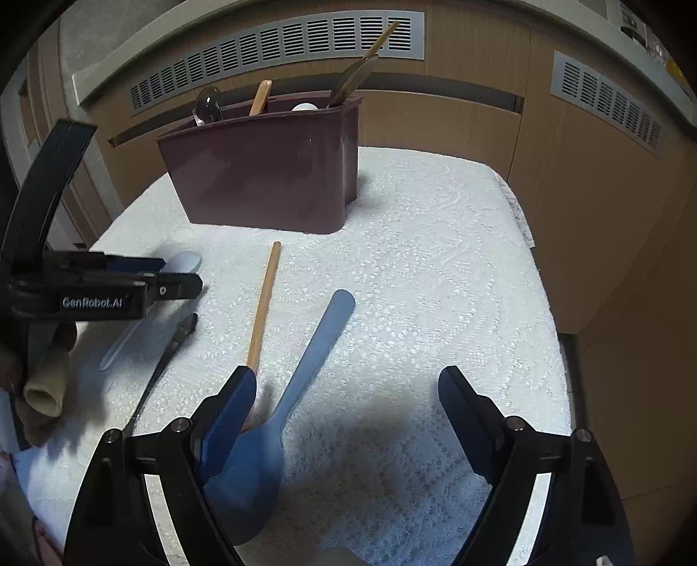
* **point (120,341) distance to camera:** 15 cm
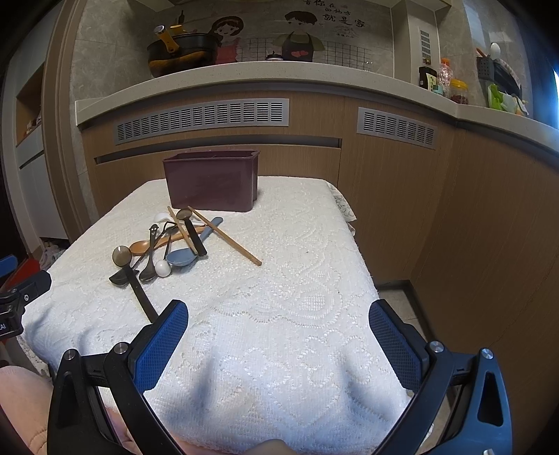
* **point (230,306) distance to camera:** 21 cm
